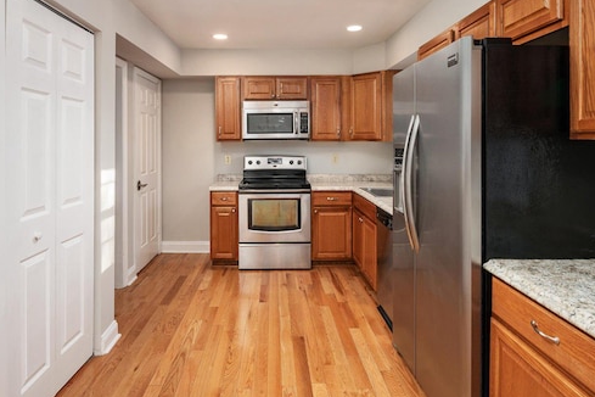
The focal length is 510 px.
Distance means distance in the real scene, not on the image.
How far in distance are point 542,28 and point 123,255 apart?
384 centimetres

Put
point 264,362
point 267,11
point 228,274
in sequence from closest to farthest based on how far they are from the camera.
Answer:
point 264,362
point 267,11
point 228,274

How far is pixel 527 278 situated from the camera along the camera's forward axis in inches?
66.5

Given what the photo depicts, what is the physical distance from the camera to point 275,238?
5488 mm

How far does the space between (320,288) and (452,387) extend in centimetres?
264

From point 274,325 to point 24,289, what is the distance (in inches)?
73.9

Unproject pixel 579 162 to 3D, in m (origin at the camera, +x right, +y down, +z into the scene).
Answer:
(1.08, -0.14, 1.99)

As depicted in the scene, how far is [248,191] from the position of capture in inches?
215

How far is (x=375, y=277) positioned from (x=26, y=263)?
9.53ft

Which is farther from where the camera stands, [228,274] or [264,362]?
[228,274]

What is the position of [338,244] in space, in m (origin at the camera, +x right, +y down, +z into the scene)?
(0.45, 0.50, 5.58)

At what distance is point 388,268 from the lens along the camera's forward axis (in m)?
3.74

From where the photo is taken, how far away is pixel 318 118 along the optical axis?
586cm

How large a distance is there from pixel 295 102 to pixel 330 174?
0.99 meters

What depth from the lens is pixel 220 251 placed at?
220 inches

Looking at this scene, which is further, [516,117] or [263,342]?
[263,342]

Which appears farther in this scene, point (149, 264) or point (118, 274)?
point (149, 264)

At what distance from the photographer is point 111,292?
330 cm

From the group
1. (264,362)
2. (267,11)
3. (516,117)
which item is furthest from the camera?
(267,11)

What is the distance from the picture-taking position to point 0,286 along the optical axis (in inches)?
77.0

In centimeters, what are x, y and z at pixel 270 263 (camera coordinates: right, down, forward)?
(-29, 71, 549)

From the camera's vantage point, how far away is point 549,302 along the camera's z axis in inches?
58.6

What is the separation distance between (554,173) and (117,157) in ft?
12.3
